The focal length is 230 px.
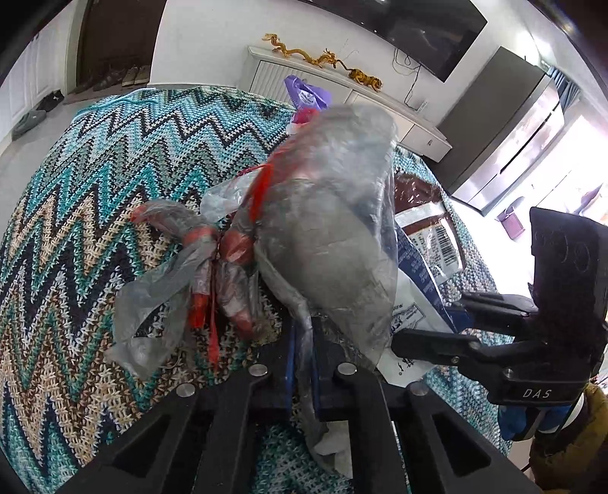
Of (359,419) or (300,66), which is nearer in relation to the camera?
(359,419)

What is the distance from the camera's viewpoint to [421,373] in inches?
4.75

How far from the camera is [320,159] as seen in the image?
11.2 centimetres

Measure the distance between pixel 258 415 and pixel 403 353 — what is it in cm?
9.3

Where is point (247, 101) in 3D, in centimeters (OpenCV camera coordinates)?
(-7.0, -22.0, 25.3)

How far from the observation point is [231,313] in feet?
0.359

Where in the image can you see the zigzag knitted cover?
(76, 236)

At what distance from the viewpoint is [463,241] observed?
30.0 centimetres

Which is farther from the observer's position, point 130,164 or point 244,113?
point 244,113

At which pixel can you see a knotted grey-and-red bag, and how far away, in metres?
(205, 266), 0.109 metres

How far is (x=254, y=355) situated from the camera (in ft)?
0.383

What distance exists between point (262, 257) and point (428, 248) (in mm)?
112

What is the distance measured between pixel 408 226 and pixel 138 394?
18.6 centimetres

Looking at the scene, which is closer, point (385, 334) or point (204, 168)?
point (385, 334)

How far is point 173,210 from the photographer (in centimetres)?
11.9

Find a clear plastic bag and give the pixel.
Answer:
[334,228]

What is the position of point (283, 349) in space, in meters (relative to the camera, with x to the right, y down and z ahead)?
(-0.007, 0.034, 0.089)

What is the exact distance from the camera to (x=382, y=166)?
116mm

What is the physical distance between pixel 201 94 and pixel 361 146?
0.860 feet

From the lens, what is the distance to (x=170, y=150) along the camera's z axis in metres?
0.166
